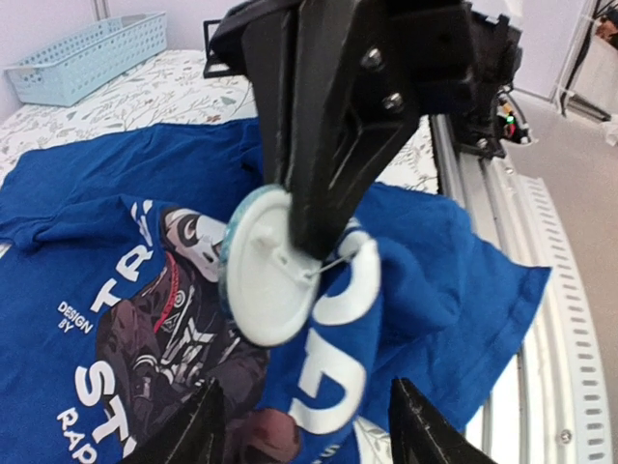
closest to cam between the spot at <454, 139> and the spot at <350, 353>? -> spot at <350, 353>
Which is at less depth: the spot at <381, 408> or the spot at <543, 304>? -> spot at <381, 408>
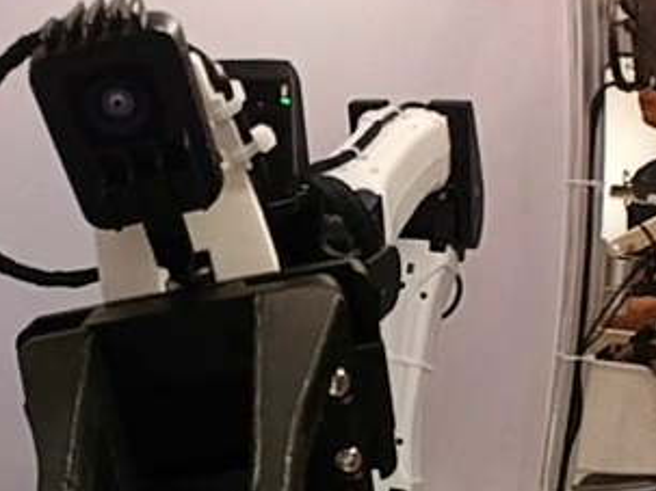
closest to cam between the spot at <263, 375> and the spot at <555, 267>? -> spot at <263, 375>
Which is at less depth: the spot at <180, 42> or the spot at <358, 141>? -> spot at <180, 42>
